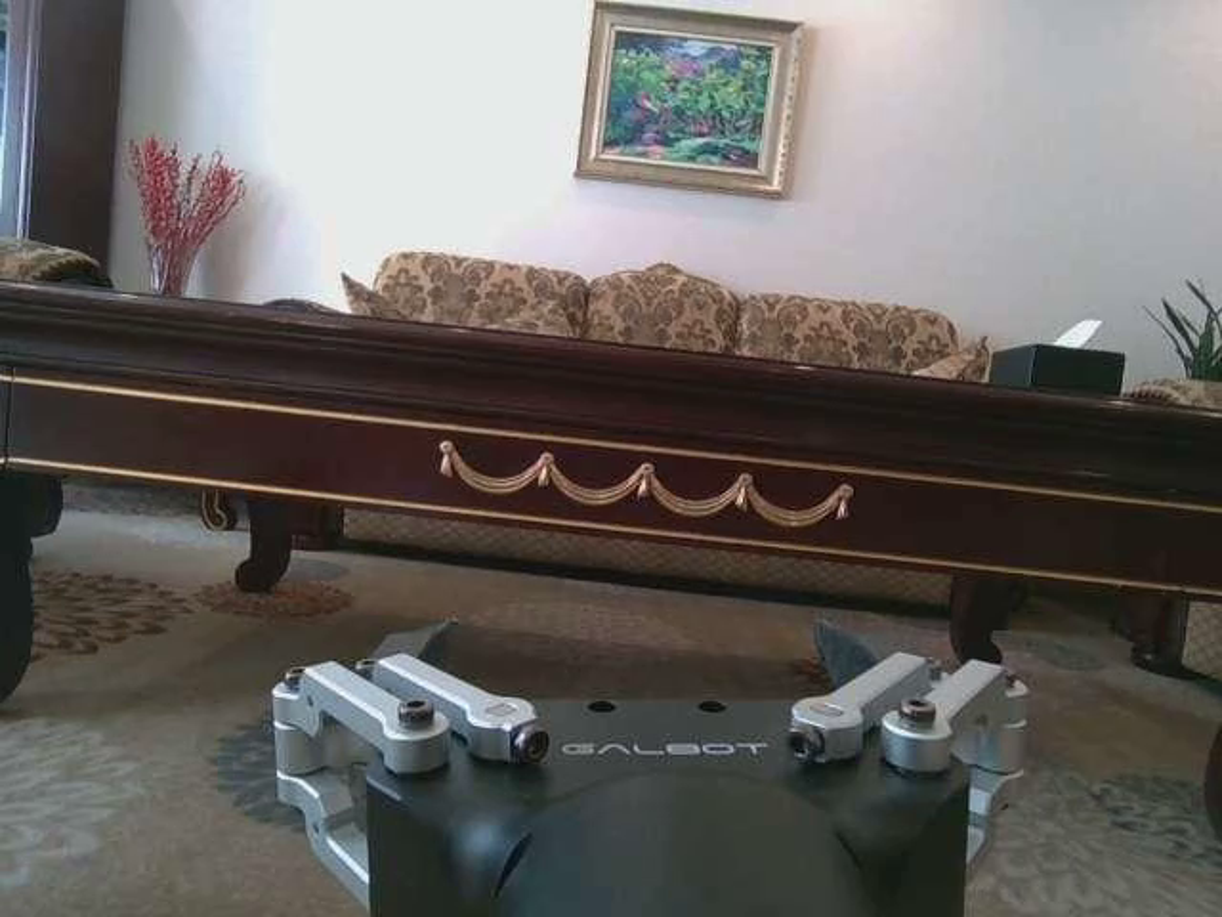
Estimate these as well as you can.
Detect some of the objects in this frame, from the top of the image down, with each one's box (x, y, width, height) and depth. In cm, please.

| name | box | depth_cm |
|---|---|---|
| framed painting | [577, 2, 225, 195] | 284.0 |
| red branch decoration | [128, 136, 118, 160] | 277.0 |
| brown floral sofa | [342, 252, 647, 354] | 260.5 |
| patterned cushion | [357, 252, 229, 84] | 258.7 |
| patterned cushion | [586, 264, 153, 89] | 260.3 |
| patterned cushion | [342, 273, 70, 48] | 215.2 |
| patterned cushion | [737, 294, 222, 79] | 255.4 |
| patterned cushion | [913, 338, 78, 44] | 211.6 |
| black tissue box | [989, 344, 136, 51] | 98.3 |
| patterned carpet | [0, 512, 1222, 405] | 82.5 |

